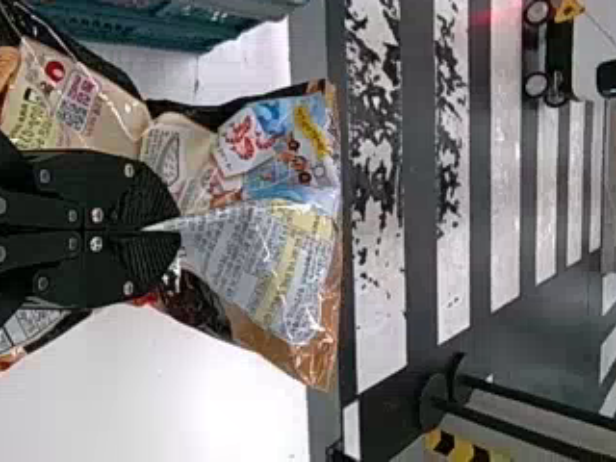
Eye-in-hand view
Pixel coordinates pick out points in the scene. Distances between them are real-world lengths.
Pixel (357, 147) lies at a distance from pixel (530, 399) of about 172cm.
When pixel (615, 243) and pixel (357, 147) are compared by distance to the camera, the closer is pixel (357, 147).
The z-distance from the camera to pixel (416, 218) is 217cm.
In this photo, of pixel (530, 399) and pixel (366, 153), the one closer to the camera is pixel (366, 153).
